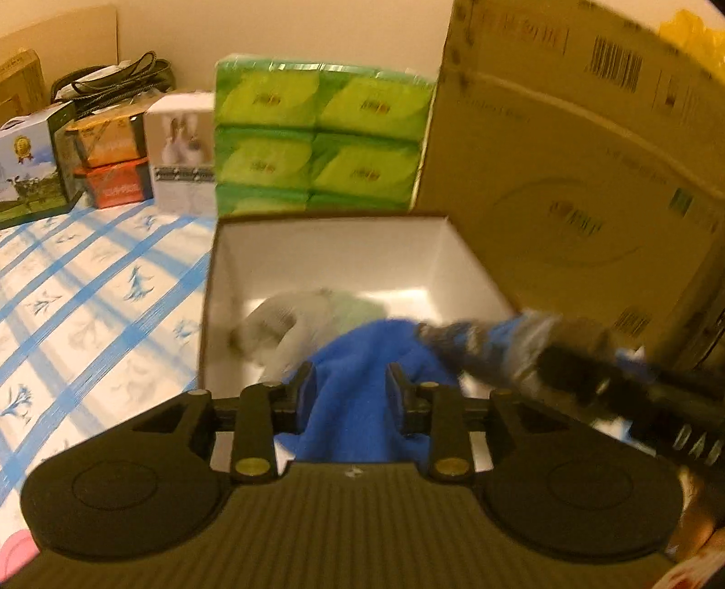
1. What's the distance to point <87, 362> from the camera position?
10.9 in
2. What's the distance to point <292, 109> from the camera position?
14.0 in
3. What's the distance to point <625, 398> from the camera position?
4.3 in
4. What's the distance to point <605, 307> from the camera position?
14.8 in
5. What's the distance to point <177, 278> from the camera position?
15.3 in
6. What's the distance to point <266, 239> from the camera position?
12.8 in
